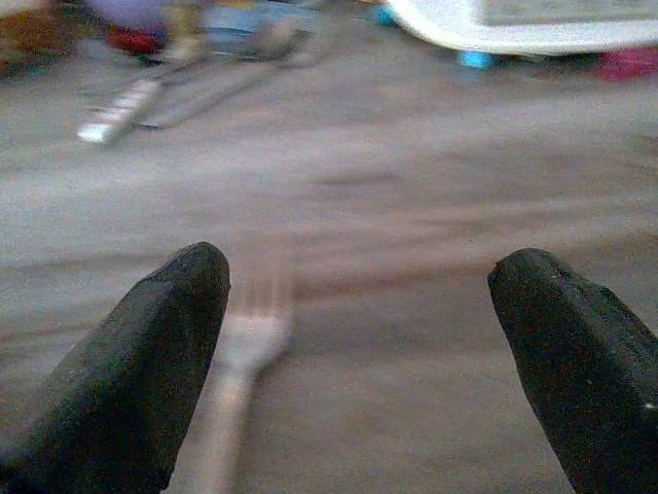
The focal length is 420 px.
- farther from camera: the spot at [236, 89] or the spot at [139, 475]?
- the spot at [236, 89]
- How far is the spot at [643, 156] from where the picture was taken?
- 0.213 meters
- Tell me: the spot at [322, 374] or the spot at [585, 431], which is nearer the camera?
- the spot at [585, 431]
- In terms of distance to the camera, which is greater: the spot at [263, 293] or the spot at [320, 130]?
- the spot at [320, 130]
